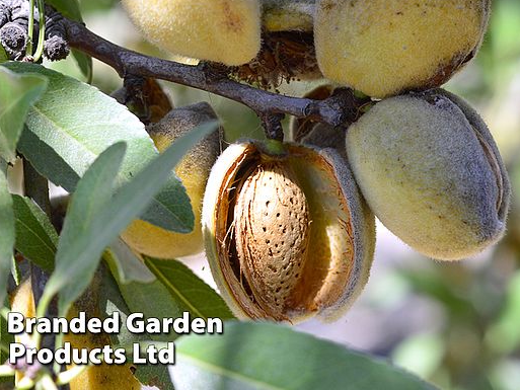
Looking at this photo, what's the depth of the tan colored husk at <302, 253>? [meters]
0.296

Find the distance between the green leaf at <279, 363> and the camera. [meters]
0.237

the tan colored husk at <302, 253>, width
[meters]
0.037

In the real world, how wide is the almond tree branch at <215, 81>? [meters]
0.007

